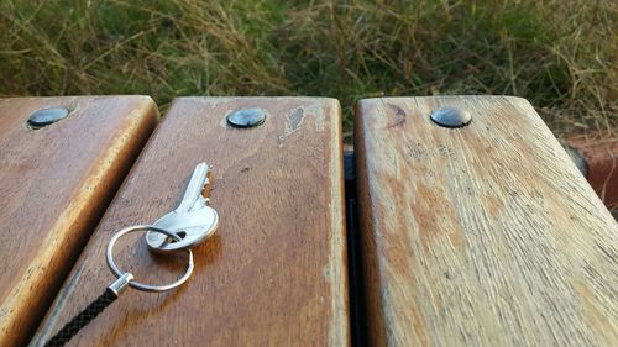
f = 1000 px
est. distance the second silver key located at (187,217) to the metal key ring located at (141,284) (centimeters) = 3.9
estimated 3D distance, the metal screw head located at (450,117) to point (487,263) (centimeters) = 11.5
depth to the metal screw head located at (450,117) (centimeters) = 46.4
